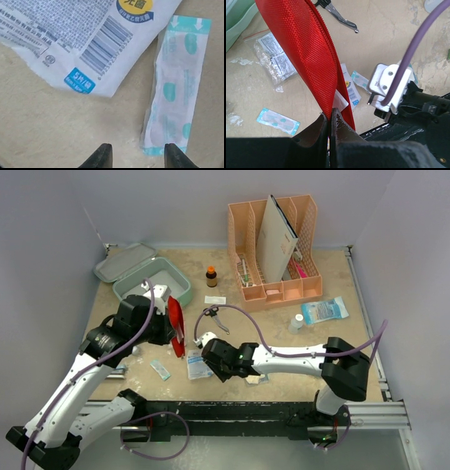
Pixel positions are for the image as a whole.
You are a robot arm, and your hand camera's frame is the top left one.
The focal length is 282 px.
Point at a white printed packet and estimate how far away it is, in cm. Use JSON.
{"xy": [56, 11], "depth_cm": 14.2}
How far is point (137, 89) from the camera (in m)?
0.176
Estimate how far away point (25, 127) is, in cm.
18.5
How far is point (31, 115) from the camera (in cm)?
18.1
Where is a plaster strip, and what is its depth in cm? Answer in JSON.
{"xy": [175, 83], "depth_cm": 16.9}
